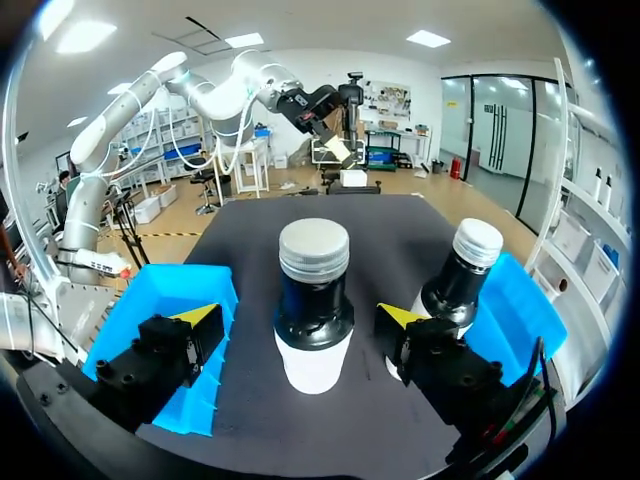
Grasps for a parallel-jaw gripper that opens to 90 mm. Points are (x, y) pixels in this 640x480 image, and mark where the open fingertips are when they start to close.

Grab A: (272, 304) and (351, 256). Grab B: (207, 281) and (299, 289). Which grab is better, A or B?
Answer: A

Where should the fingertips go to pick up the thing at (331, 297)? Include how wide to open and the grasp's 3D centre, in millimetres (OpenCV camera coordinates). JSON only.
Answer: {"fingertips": [[264, 286], [365, 286]], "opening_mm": 61, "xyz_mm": [4, 31, 124]}

